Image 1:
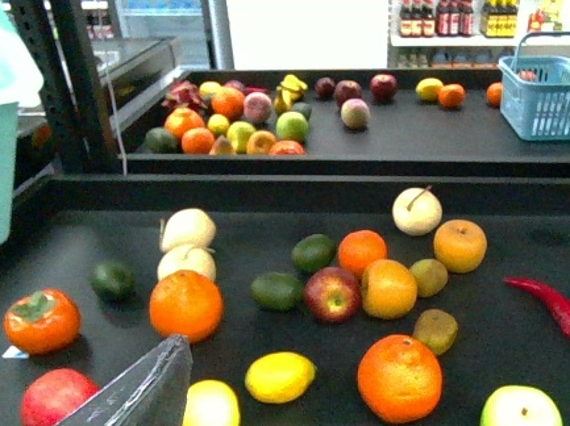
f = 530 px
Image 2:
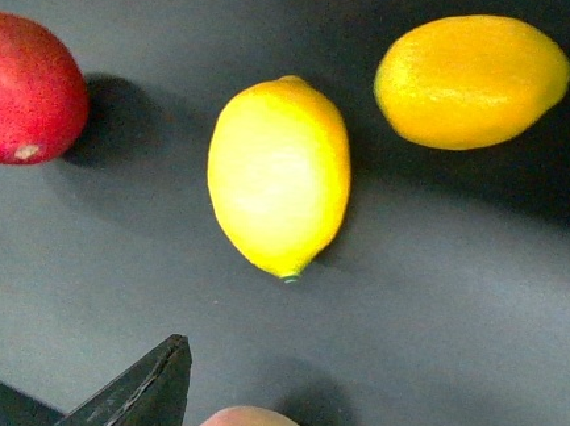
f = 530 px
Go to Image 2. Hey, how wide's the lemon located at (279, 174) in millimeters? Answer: 63 mm or so.
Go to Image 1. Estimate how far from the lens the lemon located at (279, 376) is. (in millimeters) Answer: Roughly 618 mm.
